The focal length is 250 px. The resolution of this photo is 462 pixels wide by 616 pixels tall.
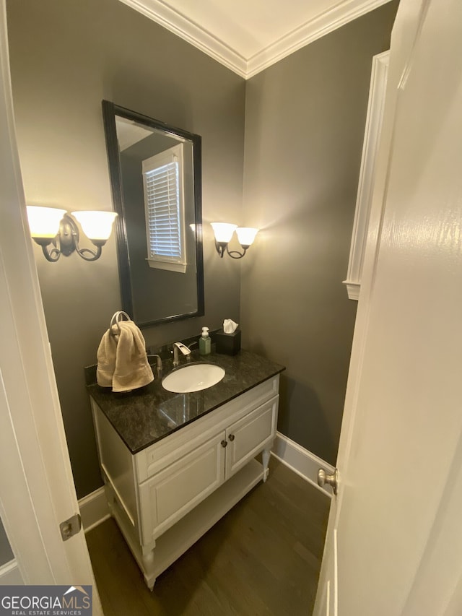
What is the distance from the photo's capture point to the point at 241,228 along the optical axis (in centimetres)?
161

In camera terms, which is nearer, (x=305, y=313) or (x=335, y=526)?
(x=335, y=526)

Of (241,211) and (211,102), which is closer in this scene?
(211,102)

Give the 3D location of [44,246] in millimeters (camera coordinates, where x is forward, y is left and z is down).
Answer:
(1062, 779, -256)

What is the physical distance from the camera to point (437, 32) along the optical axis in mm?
335

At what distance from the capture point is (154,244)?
1.46 metres

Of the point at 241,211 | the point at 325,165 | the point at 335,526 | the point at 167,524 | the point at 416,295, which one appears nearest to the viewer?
the point at 416,295

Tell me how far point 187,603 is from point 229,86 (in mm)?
2756

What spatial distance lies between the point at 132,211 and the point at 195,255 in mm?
451

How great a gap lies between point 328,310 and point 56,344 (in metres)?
1.44

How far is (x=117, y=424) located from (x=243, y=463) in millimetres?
810

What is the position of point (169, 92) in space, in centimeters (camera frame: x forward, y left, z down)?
(137, 33, -116)

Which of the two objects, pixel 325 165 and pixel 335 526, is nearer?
pixel 335 526

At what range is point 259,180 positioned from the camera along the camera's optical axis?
171cm

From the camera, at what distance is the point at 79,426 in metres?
1.34

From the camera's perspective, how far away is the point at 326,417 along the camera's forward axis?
5.28 ft

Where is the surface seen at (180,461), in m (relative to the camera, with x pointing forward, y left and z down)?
(1.13, 0.22, 0.68)

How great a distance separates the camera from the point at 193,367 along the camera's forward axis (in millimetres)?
1586

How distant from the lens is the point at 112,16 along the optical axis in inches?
44.6

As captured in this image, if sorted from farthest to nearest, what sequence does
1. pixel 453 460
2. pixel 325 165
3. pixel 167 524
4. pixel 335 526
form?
pixel 325 165 → pixel 167 524 → pixel 335 526 → pixel 453 460

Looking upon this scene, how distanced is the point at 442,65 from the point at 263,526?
1942mm

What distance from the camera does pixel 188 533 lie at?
1310 mm

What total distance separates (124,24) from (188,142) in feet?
1.70
